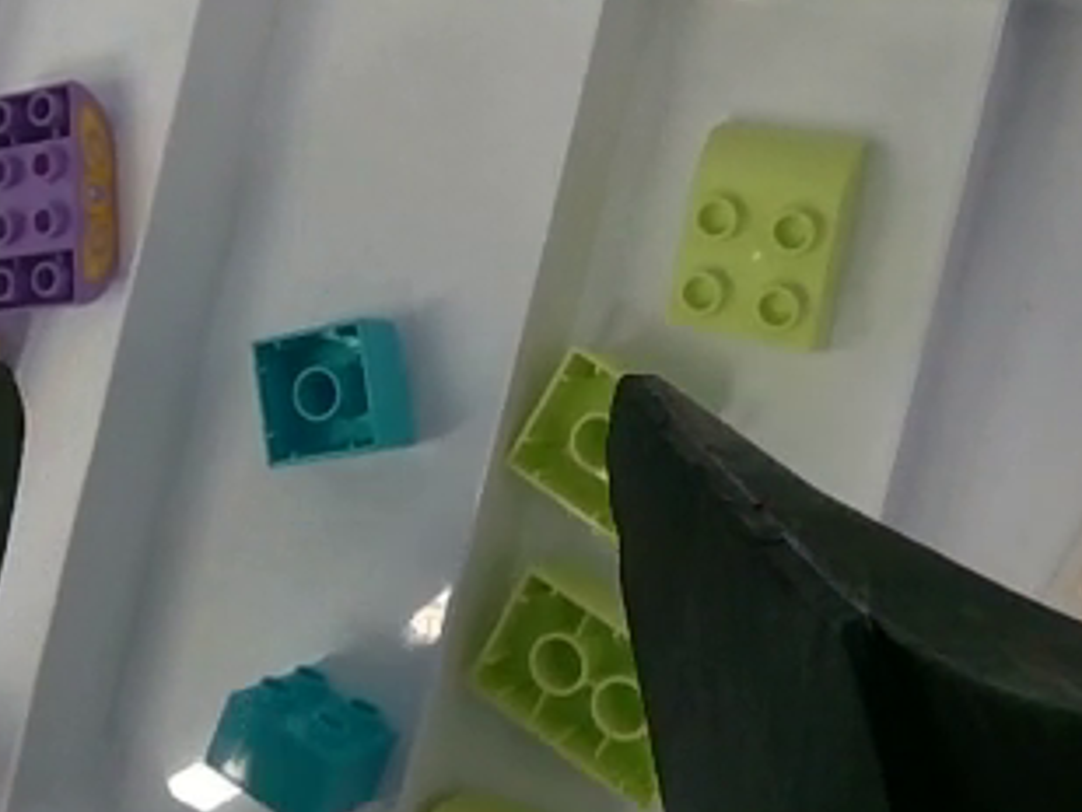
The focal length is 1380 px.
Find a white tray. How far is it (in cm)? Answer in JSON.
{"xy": [418, 103], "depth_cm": 34.9}
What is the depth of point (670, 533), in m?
0.119
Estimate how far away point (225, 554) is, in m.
0.361
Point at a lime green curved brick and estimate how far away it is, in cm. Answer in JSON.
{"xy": [768, 222], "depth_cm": 28.5}
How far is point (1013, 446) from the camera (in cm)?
27.6
